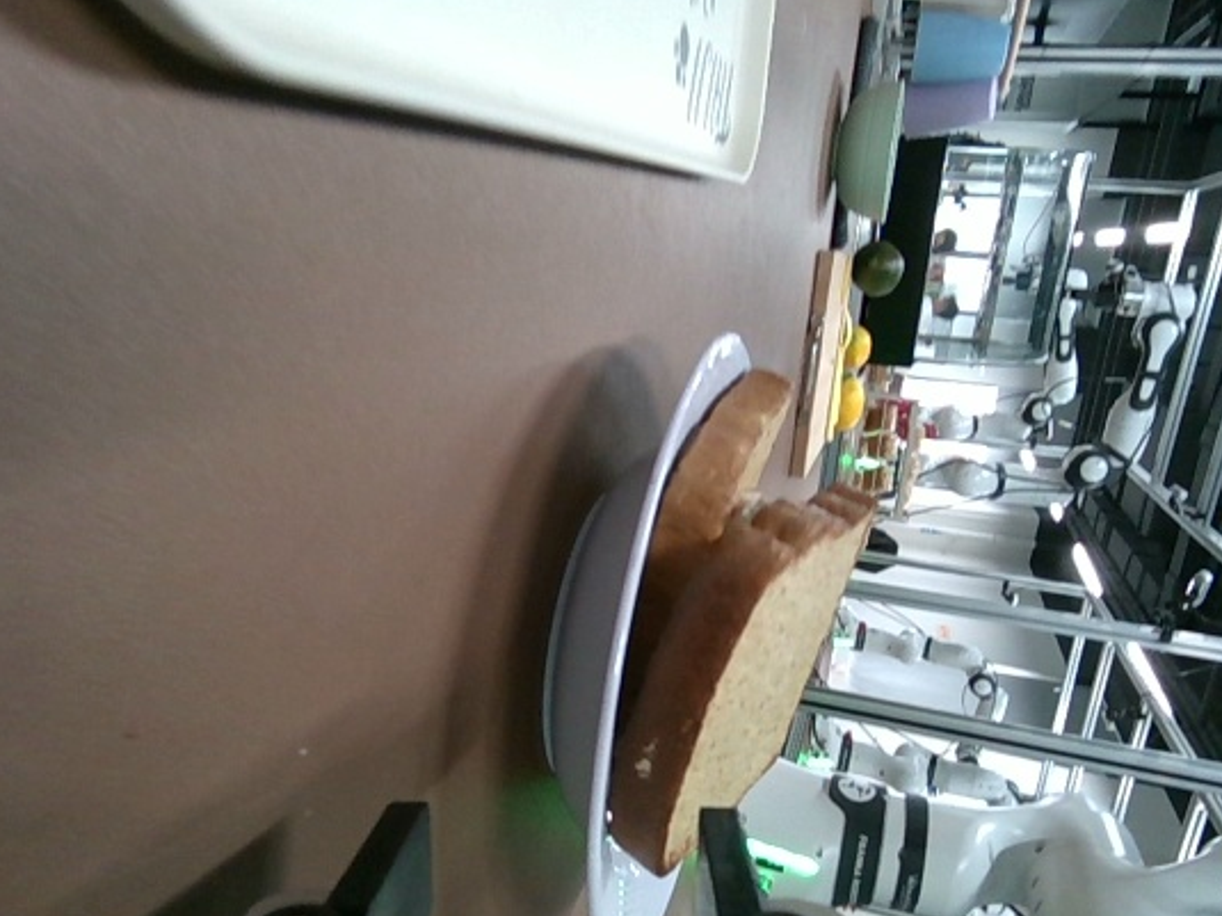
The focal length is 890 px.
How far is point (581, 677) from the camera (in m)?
0.234
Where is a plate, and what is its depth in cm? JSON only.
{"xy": [599, 553], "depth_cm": 24.2}
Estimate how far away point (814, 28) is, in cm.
61.1
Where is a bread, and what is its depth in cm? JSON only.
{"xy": [745, 629], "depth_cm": 22.7}
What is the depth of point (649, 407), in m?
0.341
